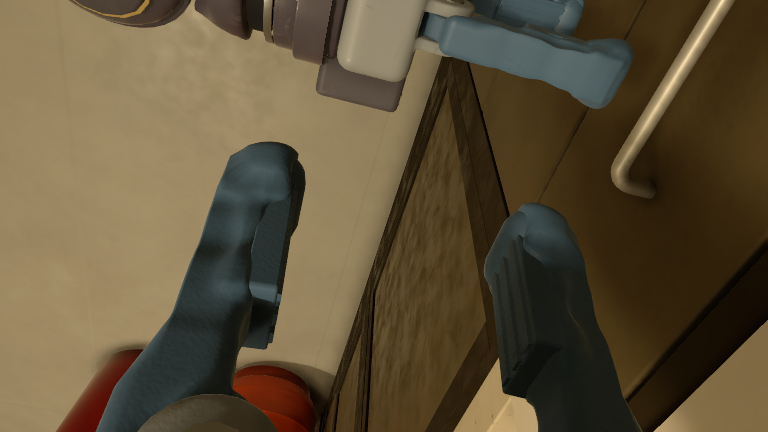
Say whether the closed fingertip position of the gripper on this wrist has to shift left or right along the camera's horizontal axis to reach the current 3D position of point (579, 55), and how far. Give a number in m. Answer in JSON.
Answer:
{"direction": "right", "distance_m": 0.065}

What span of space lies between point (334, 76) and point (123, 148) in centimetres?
100.6

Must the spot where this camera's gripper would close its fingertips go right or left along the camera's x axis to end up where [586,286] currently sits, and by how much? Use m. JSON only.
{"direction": "right", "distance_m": 0.037}

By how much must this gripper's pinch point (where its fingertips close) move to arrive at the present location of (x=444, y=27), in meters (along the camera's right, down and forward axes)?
(0.018, -0.066, 0.064)

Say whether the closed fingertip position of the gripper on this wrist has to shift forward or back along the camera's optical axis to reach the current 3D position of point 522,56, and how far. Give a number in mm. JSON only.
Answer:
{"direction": "forward", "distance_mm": 67}

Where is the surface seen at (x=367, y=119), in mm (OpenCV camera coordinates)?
(-32, -186, 1031)

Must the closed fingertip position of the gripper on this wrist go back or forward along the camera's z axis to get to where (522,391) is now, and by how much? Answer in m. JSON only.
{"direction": "back", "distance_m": 0.024}

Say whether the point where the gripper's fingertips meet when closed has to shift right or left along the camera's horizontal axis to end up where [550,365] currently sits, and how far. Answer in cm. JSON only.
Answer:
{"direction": "right", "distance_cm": 2.5}

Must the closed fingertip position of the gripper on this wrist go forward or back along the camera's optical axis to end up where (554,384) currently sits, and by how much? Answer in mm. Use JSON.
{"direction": "back", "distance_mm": 32}

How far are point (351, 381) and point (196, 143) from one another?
617 millimetres

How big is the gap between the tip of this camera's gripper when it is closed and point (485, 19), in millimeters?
101

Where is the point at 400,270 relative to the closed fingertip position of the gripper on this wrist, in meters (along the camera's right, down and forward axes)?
(0.025, 0.094, 0.797)

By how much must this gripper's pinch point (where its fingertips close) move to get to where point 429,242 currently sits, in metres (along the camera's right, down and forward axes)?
(0.060, 0.037, 0.627)

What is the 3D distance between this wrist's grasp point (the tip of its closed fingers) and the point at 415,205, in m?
0.80

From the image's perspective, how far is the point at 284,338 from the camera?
142.0 centimetres

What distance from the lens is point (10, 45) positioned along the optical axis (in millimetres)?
963

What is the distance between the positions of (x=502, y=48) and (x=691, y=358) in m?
0.14

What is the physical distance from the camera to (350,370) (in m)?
1.27

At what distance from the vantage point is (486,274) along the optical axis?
0.411 feet

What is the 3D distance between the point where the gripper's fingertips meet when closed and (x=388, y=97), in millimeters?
113
